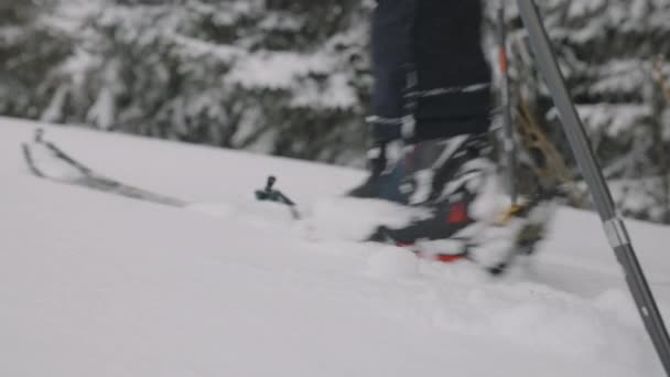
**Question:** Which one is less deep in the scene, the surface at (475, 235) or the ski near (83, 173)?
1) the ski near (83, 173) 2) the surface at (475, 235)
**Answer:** 2

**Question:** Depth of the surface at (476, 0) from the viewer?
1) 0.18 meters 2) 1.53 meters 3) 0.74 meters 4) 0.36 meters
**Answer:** 2

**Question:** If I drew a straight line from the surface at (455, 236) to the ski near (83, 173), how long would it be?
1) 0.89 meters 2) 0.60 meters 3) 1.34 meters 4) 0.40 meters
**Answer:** 1

